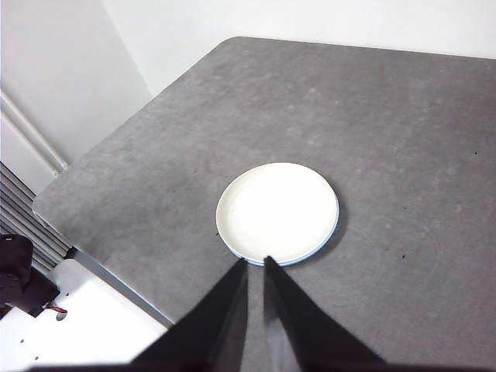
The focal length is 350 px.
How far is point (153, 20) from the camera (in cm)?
128.2
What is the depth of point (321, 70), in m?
0.86
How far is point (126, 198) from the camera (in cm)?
72.7
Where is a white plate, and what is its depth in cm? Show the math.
Location: (277, 211)
Edge pixels: (216, 214), (338, 214)
Span in pixels = 338 − 216 = 122 px
Real span ≈ 20.6 cm
Distance = focal length × real span ÷ span in pixels = 350 × 20.6 ÷ 122 = 59.1 cm
